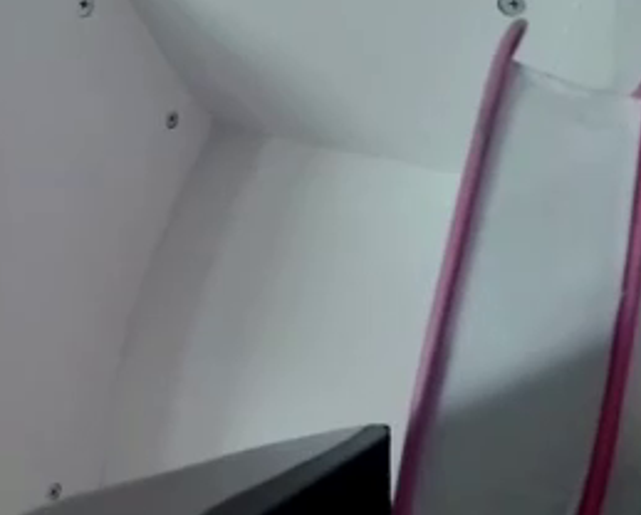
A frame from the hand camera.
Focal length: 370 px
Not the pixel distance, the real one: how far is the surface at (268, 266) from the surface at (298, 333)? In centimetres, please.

6.3 cm

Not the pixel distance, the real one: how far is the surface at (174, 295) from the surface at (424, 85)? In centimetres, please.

27.2 cm

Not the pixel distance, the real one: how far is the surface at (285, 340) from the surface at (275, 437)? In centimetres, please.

7.6 cm

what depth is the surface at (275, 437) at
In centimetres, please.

30.1 cm

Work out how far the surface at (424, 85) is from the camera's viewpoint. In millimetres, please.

238 mm

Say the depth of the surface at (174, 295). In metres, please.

0.359 m

